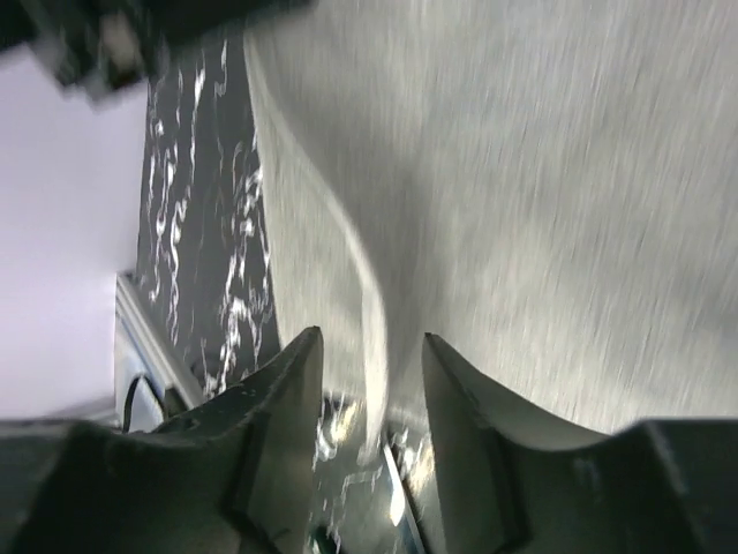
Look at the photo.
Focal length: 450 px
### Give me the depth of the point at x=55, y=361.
Approximately 69.7 cm.

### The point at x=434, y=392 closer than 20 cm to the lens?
Yes.

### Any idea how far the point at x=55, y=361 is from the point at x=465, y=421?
Approximately 81.0 cm.

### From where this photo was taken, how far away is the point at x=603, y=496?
Approximately 3.7 cm.

